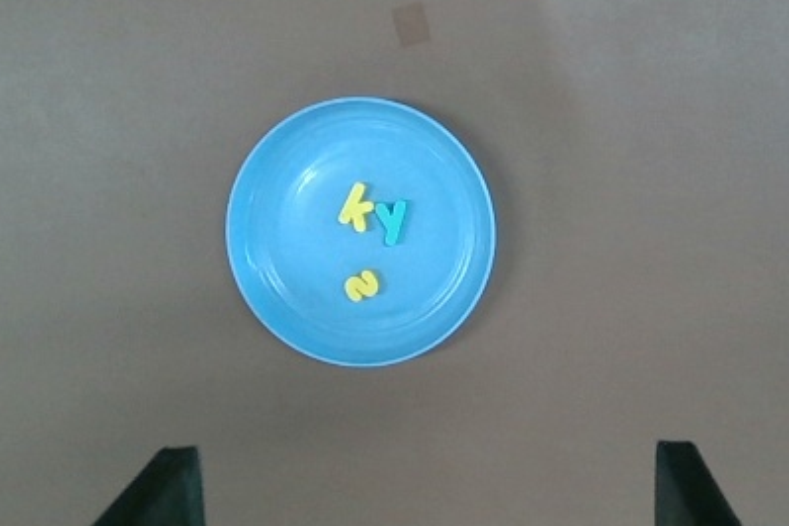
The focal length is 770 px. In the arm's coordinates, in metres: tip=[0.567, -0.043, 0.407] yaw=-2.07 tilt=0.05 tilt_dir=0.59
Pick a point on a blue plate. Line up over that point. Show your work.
Blue plate: at (297, 258)
Going straight down, the gripper lands at: (493, 220)
Error right in the picture ≈ -0.148 m
Error up in the picture ≈ -0.029 m
Picture right, in the arm's axes = (cos(yaw), sin(yaw)) = (cos(-2.07), sin(-2.07)) = (-0.479, -0.878)
Picture up, in the arm's axes = (-sin(yaw), cos(yaw)) = (0.878, -0.479)
Move = error right * picture right + error up * picture up = -0.148 * (-0.479, -0.878) + (-0.029) * (0.878, -0.479) = (0.045, 0.144) m
Goal = tip + move = (0.567, -0.043) + (0.045, 0.144) = (0.612, 0.101) m
Length of the move = sqrt(0.045^2 + 0.144^2) = 0.151 m
Already lined up (within 0.02 m)? 0.151 >= 0.02, so no
